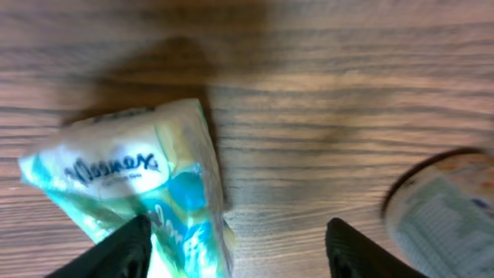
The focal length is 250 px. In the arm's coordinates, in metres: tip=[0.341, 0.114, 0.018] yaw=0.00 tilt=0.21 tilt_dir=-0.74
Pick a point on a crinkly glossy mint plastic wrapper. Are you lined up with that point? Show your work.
Crinkly glossy mint plastic wrapper: at (126, 165)
Where the gripper would land: (236, 184)
Gap right in the image ~ -0.037 m
Gap up in the image ~ 0.030 m
Image right, in the arm's axes = (cos(yaw), sin(yaw)) = (cos(0.00), sin(0.00)) = (1.000, 0.000)
Image up, in the arm's axes = (-sin(yaw), cos(yaw)) = (0.000, 1.000)
Move = gap right * image right + gap up * image up = -0.037 * (1.000, 0.000) + 0.030 * (0.000, 1.000) = (-0.037, 0.030) m
Goal = tip + move = (0.341, 0.114) + (-0.037, 0.030) = (0.304, 0.144) m
Length of the move = sqrt((-0.037)**2 + 0.030**2) = 0.048 m
Lined up (within 0.02 m)? 0.048 >= 0.02, so no
